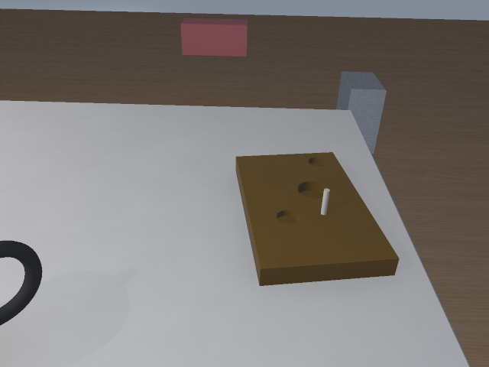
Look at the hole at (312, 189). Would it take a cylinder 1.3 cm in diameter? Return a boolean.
True
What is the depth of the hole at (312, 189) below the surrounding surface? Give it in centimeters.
1.1
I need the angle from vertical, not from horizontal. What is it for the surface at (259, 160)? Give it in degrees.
90
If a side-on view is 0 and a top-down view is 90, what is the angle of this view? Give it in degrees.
32
